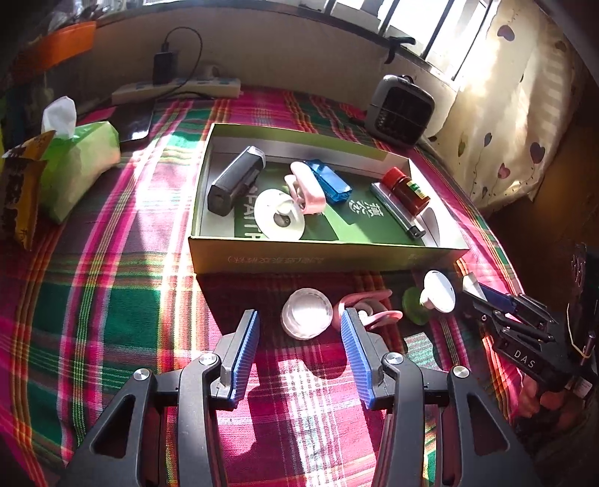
Looking through the camera, the white knob located at (436, 296) is about 14 centimeters away.
The range from the camera to the red-capped bottle located at (406, 187) is 23 centimeters.
The open green box located at (322, 255) sits 14 centimeters from the camera.
Between the lighter located at (397, 210) and the dark block located at (236, 180), the one lying at greater depth is the lighter.
From the viewpoint of this photo, pixel (156, 229) is 15 centimeters away.
